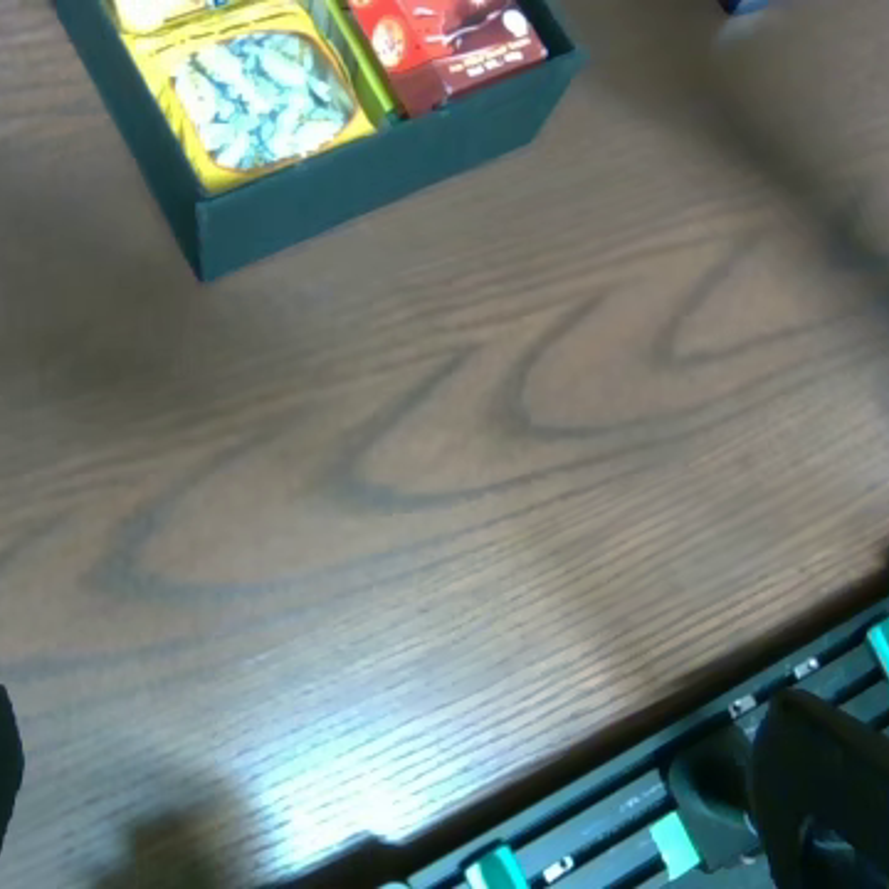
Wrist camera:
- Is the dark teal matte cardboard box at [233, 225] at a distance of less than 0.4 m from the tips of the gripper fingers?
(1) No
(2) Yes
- 2
